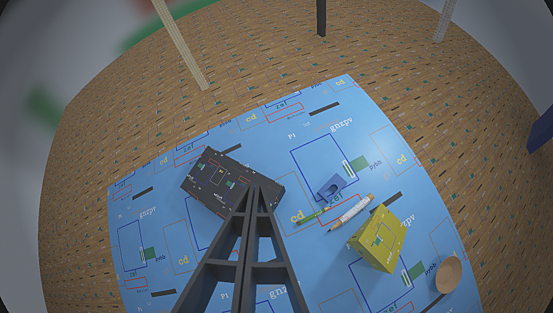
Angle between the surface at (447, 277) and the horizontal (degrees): 1
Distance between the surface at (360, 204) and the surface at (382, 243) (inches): 4.2
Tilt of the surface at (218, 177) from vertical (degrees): 90
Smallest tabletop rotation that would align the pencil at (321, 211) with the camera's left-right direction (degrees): 25
